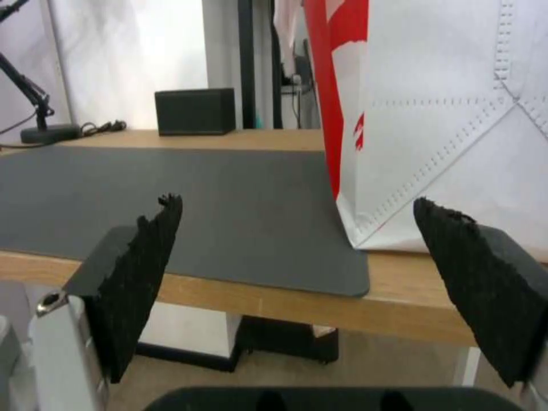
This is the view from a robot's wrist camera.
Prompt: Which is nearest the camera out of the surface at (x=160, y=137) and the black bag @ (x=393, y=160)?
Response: I'd need a view that shows the black bag, and this one doesn't.

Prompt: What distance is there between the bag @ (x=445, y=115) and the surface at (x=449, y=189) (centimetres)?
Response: Around 4.4 centimetres.

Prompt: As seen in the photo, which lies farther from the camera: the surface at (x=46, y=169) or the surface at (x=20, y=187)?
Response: The surface at (x=46, y=169).

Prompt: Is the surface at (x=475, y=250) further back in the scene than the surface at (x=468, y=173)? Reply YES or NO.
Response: NO.

